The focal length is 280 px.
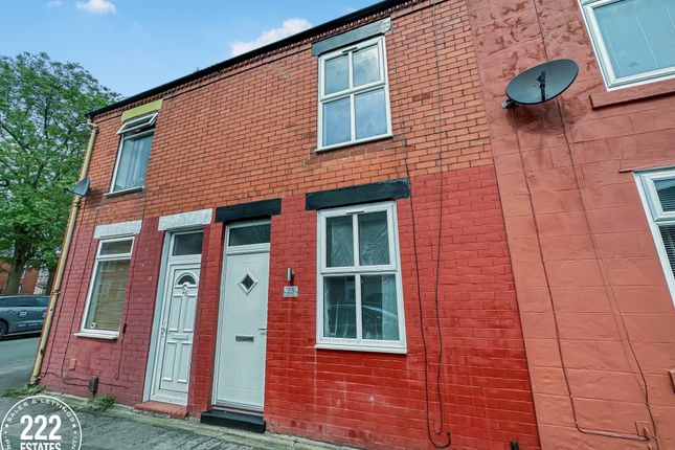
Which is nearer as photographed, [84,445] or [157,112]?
[84,445]

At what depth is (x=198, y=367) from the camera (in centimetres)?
420

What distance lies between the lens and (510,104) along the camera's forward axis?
3.41m

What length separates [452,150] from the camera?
3.59 metres

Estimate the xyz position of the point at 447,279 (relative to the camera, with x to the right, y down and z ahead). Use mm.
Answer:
(1266, 633, 3230)

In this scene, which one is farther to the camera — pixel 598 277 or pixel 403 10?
pixel 403 10

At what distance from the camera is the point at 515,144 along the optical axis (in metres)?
3.32

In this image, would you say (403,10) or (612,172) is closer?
(612,172)

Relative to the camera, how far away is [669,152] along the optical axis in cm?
276

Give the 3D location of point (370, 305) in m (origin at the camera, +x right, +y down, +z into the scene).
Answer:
(0.43, 1.03, 3.60)

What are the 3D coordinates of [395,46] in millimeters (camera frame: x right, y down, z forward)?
(890, -2758, 4336)

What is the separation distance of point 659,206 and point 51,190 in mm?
19236

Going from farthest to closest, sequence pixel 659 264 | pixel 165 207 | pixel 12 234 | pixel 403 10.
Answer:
1. pixel 12 234
2. pixel 165 207
3. pixel 403 10
4. pixel 659 264

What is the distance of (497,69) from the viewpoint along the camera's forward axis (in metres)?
3.63

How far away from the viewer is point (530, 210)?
3082 millimetres

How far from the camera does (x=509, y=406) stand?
277 cm

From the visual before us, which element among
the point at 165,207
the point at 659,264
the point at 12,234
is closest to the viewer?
the point at 659,264

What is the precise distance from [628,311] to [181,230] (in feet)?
20.4

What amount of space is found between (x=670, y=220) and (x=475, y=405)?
2586 mm

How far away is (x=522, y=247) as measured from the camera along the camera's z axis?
3.02 metres

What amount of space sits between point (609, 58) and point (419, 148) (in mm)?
2322

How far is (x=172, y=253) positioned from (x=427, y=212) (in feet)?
15.1

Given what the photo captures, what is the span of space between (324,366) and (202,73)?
6027 mm
